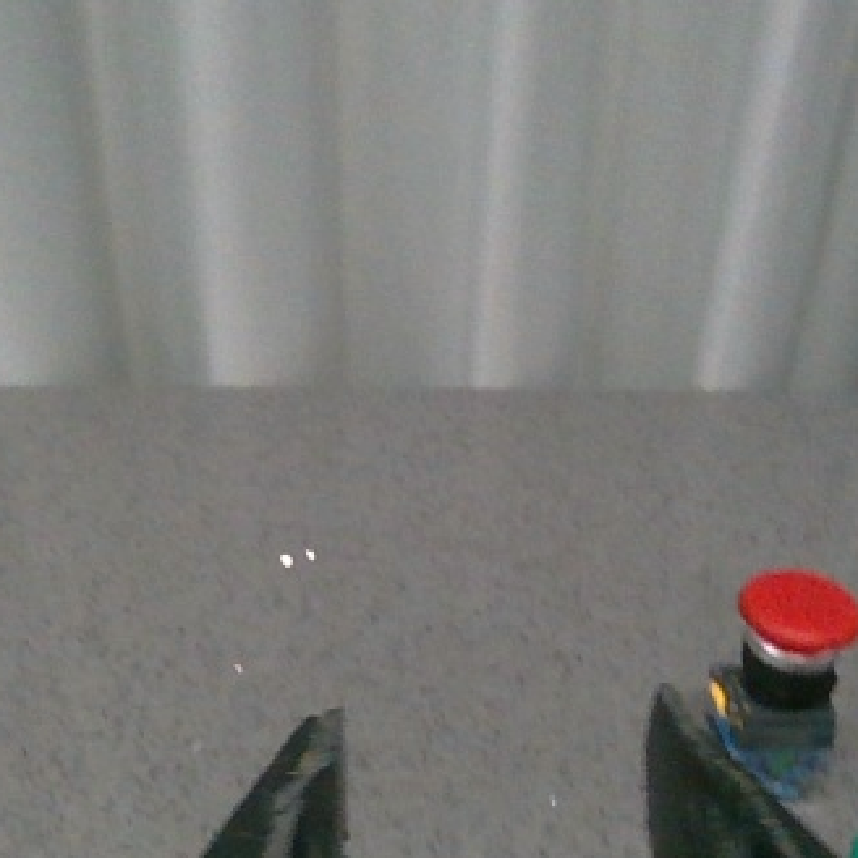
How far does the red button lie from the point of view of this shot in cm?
About 32.9 cm
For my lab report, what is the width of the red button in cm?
About 3.8 cm
